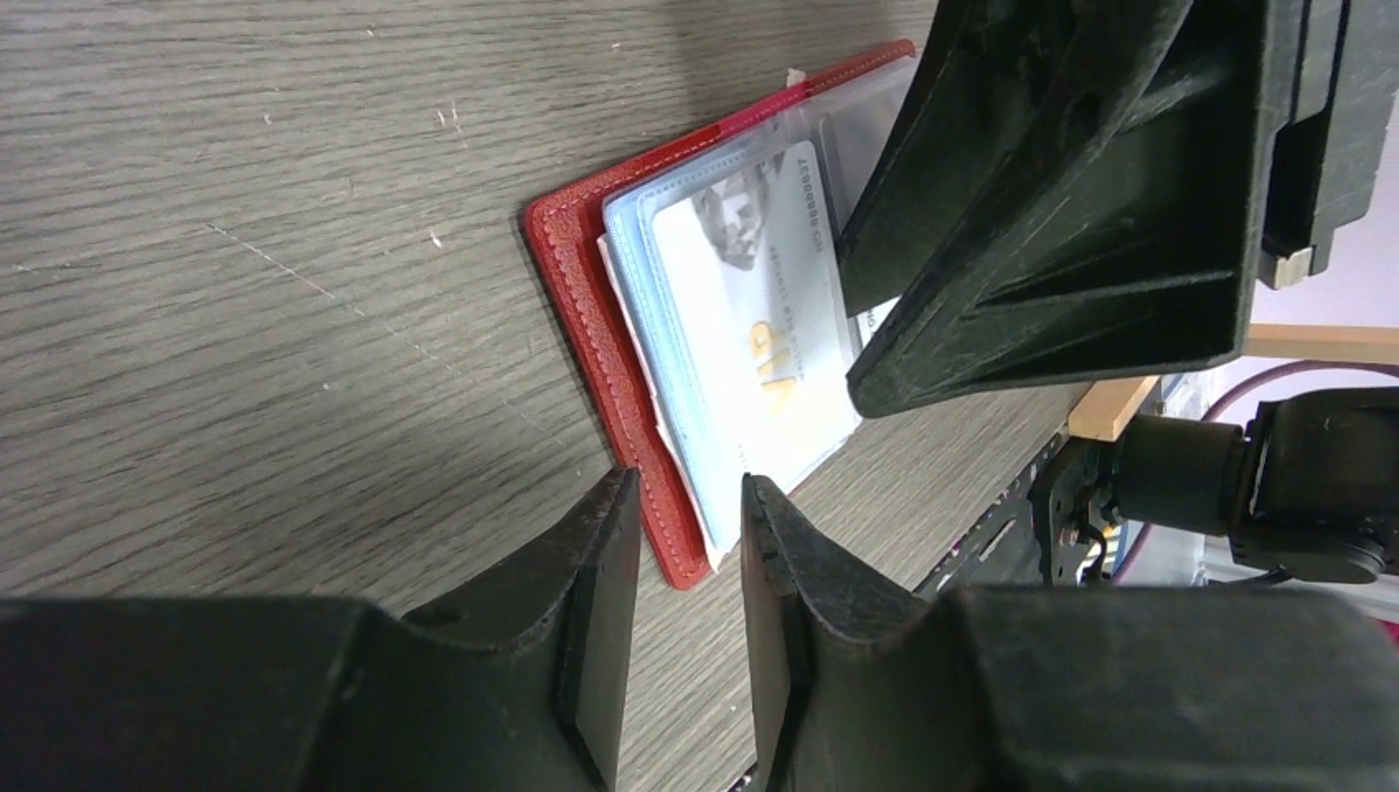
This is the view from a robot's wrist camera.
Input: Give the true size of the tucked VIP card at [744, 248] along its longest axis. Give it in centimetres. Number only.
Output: 8.5
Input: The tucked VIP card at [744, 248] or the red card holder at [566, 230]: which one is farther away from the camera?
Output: tucked VIP card
